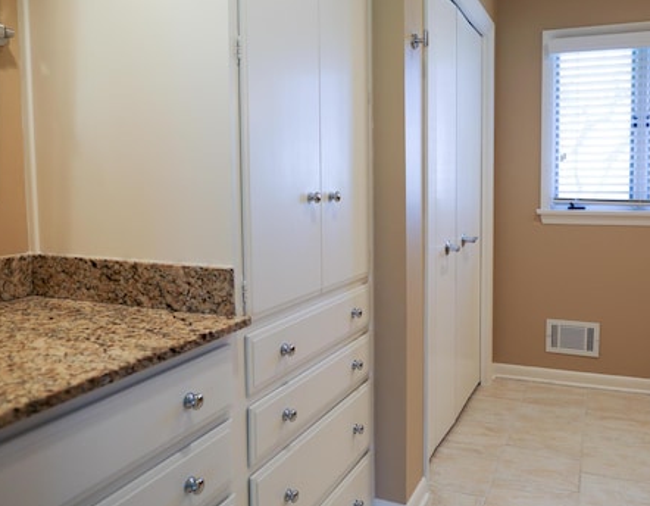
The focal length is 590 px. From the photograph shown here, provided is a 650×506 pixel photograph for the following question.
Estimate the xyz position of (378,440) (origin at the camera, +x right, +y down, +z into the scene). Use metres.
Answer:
(0.19, 0.66, 2.13)

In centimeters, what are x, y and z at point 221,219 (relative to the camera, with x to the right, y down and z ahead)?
(-23, -7, 129)

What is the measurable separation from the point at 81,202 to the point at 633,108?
3.18m

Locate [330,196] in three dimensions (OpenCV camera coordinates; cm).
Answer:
(1, -16, 170)

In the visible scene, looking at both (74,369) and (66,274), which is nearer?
(74,369)

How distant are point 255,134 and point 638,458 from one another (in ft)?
7.91

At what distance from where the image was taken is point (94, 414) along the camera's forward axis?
93cm

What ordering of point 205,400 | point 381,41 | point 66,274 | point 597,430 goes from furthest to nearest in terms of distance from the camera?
1. point 597,430
2. point 381,41
3. point 66,274
4. point 205,400

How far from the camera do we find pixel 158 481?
106 cm

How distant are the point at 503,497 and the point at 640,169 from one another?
2128 mm

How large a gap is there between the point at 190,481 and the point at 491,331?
9.59ft

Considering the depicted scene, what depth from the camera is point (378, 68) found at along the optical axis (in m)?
1.99

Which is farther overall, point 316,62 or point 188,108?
point 316,62

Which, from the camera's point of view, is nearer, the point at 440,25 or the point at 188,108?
the point at 188,108

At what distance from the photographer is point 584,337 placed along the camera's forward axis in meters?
3.63

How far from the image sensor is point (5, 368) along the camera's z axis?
918mm

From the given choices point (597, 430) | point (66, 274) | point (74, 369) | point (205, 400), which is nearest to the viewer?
point (74, 369)

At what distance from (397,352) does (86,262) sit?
109cm

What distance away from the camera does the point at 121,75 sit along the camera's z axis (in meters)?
1.37

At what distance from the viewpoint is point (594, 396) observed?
3.50 meters

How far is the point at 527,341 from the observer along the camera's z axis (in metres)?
3.77

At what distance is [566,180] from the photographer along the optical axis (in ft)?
11.9

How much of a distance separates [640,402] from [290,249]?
280cm
